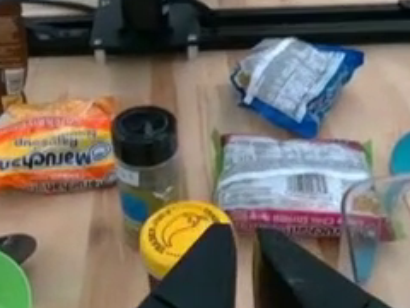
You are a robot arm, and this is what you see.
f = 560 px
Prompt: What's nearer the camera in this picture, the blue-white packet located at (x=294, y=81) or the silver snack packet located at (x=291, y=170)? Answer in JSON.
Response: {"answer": "silver snack packet"}

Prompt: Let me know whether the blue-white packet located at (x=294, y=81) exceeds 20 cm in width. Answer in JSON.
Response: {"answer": false}

